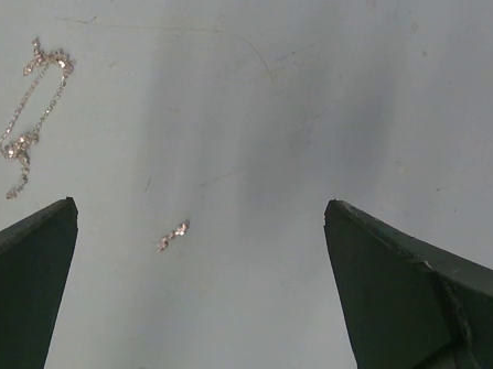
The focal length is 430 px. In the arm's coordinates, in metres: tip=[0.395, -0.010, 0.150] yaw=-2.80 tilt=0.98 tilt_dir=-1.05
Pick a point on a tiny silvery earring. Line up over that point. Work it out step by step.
Tiny silvery earring: at (18, 149)
Spot straight below the gripper: (255, 200)
Gap right in the picture ≈ -0.180 m
Gap up in the picture ≈ 0.038 m
Picture right, in the arm's axes = (cos(yaw), sin(yaw)) = (cos(-2.80), sin(-2.80)) = (-0.942, -0.335)
Picture up, in the arm's axes = (-sin(yaw), cos(yaw)) = (0.335, -0.942)
Move = gap right * picture right + gap up * picture up = -0.180 * (-0.942, -0.335) + 0.038 * (0.335, -0.942) = (0.182, 0.025) m
Goal = tip + move = (0.395, -0.010) + (0.182, 0.025) = (0.577, 0.015) m
Length of the move = sqrt(0.182^2 + 0.025^2) = 0.184 m
Lined up before the move (within 0.02 m)? 0.184 >= 0.02, so no
